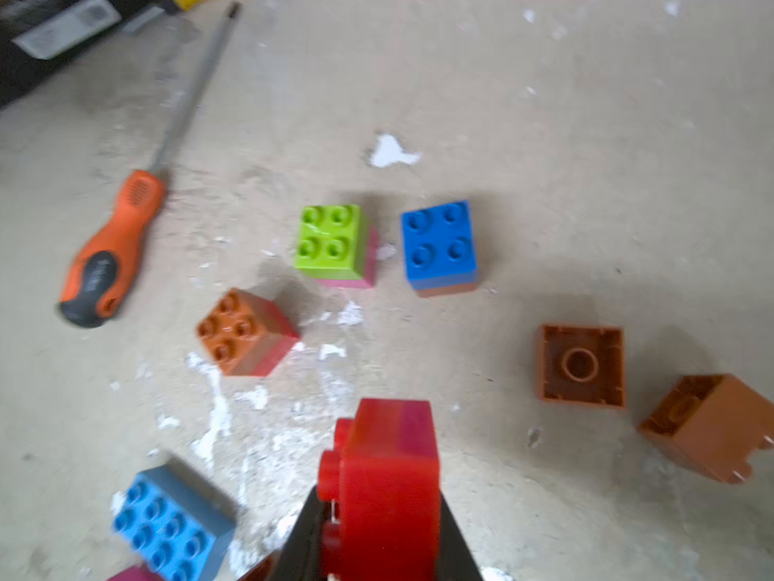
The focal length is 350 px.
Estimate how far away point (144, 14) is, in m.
0.317
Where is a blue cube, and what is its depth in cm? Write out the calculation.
Position in the image: (174, 527)
Edges: (126, 494), (218, 568)
Span in the image = sqrt((218 - 126)^2 + (568 - 494)^2) = 118 px
True span: about 6.5 cm
Distance from the camera = focal length * true span / span in the image = 350 * 6.5 / 118 = 19.3 cm
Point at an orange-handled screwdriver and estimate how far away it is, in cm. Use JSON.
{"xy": [104, 267], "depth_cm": 23.6}
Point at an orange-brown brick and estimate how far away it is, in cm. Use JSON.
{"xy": [713, 419], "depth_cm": 12.7}
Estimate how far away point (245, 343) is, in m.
0.180
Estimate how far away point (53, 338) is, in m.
0.274
